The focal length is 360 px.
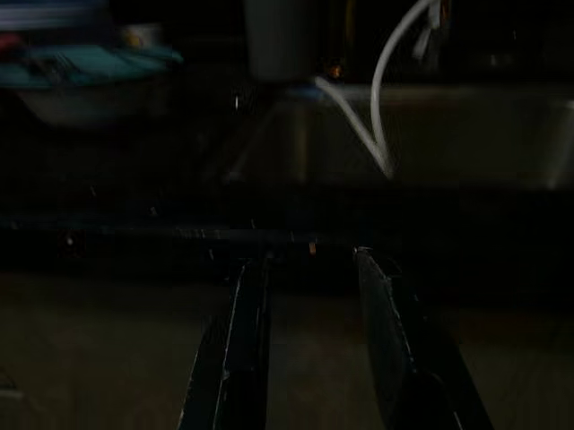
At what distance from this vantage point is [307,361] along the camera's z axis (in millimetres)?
303

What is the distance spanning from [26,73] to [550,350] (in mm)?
549

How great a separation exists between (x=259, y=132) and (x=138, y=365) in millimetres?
318

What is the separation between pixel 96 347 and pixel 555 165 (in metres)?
0.693

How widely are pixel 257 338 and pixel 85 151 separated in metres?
0.335

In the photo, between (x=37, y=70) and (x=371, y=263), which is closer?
(x=371, y=263)

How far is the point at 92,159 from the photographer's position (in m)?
0.323

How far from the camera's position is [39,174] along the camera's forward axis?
0.980 ft

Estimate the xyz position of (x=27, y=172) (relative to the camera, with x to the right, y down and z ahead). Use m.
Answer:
(-0.217, -0.030, 0.302)

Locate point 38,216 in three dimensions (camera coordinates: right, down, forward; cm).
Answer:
(-16.7, 0.5, 24.3)

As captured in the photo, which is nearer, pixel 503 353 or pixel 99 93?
pixel 503 353

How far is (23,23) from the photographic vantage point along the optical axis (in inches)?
21.00

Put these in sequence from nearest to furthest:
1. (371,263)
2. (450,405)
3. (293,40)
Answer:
(450,405)
(371,263)
(293,40)

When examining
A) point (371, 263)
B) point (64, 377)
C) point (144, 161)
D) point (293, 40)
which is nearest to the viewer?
point (371, 263)

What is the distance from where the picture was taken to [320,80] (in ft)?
2.016

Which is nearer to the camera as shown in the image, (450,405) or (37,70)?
(450,405)

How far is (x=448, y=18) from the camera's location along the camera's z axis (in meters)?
0.566

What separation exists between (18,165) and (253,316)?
33.6cm

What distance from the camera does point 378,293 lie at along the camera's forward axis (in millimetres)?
86

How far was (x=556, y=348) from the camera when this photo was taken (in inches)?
10.14

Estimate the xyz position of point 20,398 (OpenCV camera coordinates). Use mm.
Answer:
(-316, 225, 430)

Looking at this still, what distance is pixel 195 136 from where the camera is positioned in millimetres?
379

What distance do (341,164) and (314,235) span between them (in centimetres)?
45.4
